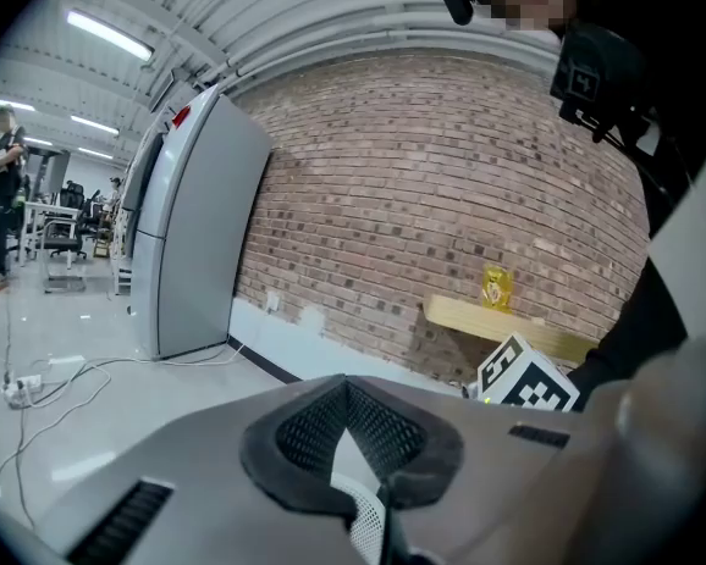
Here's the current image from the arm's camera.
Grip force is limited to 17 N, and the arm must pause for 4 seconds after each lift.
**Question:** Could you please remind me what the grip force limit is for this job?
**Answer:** 17 N

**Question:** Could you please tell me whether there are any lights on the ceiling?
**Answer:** Yes, there are lit strip lights on the ceiling.

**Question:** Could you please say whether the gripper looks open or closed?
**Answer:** Partly open, with the tips close together

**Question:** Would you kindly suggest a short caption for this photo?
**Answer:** Gripper's view of a brick-walled workspace

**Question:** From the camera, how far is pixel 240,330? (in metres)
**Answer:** 1.116

